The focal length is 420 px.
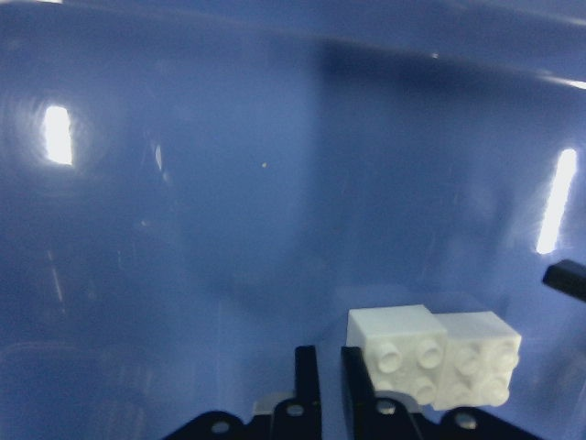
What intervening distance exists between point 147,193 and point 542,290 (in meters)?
0.166

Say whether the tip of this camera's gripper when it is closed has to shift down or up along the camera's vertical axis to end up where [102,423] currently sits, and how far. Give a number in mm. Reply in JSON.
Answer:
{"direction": "down", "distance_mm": 19}

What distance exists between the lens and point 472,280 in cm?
17.4

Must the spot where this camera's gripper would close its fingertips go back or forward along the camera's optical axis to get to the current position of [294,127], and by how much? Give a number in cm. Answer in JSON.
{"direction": "back", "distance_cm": 2.0}

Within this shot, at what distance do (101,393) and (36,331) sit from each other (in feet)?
0.109

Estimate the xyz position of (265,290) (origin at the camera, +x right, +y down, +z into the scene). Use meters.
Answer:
(-0.011, 0.025, 0.156)

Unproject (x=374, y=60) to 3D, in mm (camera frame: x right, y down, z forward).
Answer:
(26, -52, 138)

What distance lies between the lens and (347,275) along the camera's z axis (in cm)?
16.1

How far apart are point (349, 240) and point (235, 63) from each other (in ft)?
0.237

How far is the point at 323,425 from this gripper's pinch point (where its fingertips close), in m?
0.037

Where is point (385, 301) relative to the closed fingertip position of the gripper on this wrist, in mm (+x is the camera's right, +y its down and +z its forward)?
(23, -26, 8)

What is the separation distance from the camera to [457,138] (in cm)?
15.3

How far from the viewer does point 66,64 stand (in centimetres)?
12.1

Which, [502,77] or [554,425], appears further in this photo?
[554,425]

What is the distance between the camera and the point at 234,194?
143 millimetres

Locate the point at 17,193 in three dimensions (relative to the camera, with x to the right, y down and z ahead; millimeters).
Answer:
(-84, -8, 129)

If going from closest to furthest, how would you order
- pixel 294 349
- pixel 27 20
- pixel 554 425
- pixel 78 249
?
pixel 27 20
pixel 78 249
pixel 294 349
pixel 554 425

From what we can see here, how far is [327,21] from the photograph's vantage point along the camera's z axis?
12.7 centimetres

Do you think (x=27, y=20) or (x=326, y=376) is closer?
(x=27, y=20)

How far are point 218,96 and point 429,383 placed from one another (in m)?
0.125

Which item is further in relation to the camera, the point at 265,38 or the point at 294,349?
the point at 294,349

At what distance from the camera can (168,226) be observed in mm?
141

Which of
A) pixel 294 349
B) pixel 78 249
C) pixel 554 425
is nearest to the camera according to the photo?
pixel 78 249

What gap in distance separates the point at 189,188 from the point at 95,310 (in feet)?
0.176

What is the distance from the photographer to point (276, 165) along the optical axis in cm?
14.2

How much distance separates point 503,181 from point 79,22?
0.499ft

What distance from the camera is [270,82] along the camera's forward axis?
0.134m
